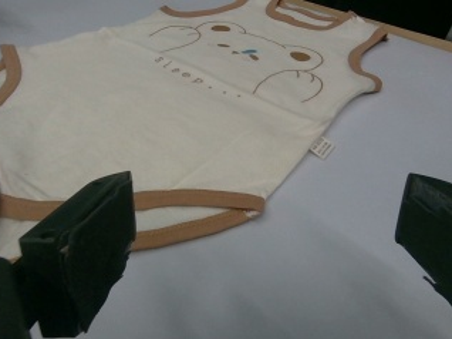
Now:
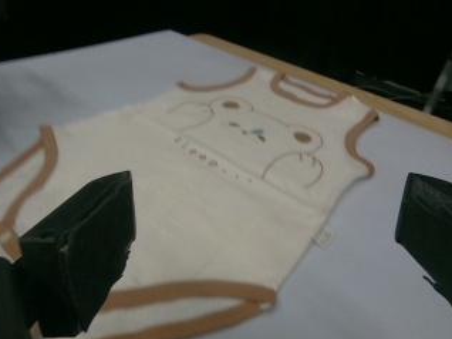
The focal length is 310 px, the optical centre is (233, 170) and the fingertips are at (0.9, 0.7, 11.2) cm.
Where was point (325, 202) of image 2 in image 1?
[325, 114]
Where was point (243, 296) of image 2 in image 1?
[226, 205]
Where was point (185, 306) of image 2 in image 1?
[158, 215]
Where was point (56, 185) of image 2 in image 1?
[17, 102]
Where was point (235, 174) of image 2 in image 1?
[222, 90]
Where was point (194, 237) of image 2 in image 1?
[172, 149]
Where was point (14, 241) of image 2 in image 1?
out of view
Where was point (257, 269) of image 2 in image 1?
[244, 179]
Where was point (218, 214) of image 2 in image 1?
[201, 127]
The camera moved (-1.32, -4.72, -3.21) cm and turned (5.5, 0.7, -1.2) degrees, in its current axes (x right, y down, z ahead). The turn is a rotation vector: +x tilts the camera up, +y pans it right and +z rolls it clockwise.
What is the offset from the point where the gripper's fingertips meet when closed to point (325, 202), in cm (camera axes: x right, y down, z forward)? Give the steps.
In image 1: (325, 114)
Lens distortion: small
Without the rotation = (325, 114) rotated by (-5.5, -0.7, 1.2) degrees = (321, 146)
Parallax in y = 146 − 202 = -56 px
Pixels from centre = 146 − 170 = -24 px
Depth = (focal length × move down − pixels from centre × move ahead) ÷ parallax = (310 × (-4.72) − (-24) × (-3.21)) ÷ (-56) = (-1463.2 − 77.04) ÷ (-56) = -1540.24 ÷ (-56) = 27.5 cm
Right of the camera = (x − centre x) × depth ÷ focal length = (325 − 233) × 27.5 ÷ 310 = 8.2 cm
Down from the camera = (y − centre y) × depth ÷ focal length = (202 − 170) × 27.5 ÷ 310 = 2.8 cm
From the fingertips = (right, down, depth) − fingertips = (8.2, 2.8, 27.5) − (0.9, 0.7, 11.2) = (7.3, 2.1, 16.3) cm
If I closed now, would that point be between the fingertips? no
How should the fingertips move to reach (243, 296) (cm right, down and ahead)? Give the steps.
In image 1: (226, 205)
Lens distortion: small
Without the rotation = (226, 205) rotated by (-5.5, -0.7, 1.2) degrees = (221, 235)
Parallax in y = 235 − 296 = -61 px
Pixels from centre = 235 − 170 = 65 px
Depth = (focal length × move down − pixels from centre × move ahead) ÷ parallax = (310 × (-4.72) − 65 × (-3.21)) ÷ (-61) = (-1463.2 − (-208.65)) ÷ (-61) = -1254.55 ÷ (-61) = 20.6 cm
Right of the camera = (x − centre x) × depth ÷ focal length = (243 − 233) × 20.6 ÷ 310 = 0.7 cm
Down from the camera = (y − centre y) × depth ÷ focal length = (296 − 170) × 20.6 ÷ 310 = 8.4 cm
From the fingertips = (right, down, depth) − fingertips = (0.7, 8.4, 20.6) − (0.9, 0.7, 11.2) = (-0.2, 7.7, 9.4) cm
If I closed now, would that point be between the fingertips? no
